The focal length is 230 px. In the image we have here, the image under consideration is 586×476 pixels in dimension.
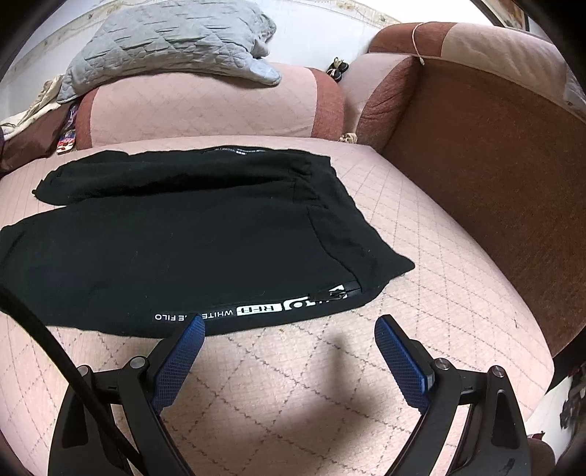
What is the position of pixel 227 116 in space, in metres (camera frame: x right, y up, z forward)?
(-0.164, 0.353, 0.506)

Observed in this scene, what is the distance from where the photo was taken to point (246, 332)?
0.144 m

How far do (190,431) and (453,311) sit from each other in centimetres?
24.9

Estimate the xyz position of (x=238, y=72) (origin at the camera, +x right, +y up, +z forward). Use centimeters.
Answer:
(-13.4, 45.9, 44.0)

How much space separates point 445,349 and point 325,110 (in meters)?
0.650

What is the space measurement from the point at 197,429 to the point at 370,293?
0.163 meters

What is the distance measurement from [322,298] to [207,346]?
0.294 feet

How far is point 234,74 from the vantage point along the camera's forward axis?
44.5 centimetres

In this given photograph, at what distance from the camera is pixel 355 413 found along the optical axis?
0.110 metres

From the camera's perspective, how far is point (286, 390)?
11.8 cm

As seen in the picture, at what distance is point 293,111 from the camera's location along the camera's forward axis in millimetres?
547

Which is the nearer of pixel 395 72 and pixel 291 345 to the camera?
pixel 291 345

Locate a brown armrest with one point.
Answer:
(487, 147)

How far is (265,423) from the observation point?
10.0cm

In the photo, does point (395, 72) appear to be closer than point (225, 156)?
No

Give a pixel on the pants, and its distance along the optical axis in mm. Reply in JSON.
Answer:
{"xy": [175, 238], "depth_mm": 192}

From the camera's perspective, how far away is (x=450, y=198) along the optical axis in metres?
0.419

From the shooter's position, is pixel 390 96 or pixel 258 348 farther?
pixel 390 96

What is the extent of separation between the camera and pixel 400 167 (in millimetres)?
575
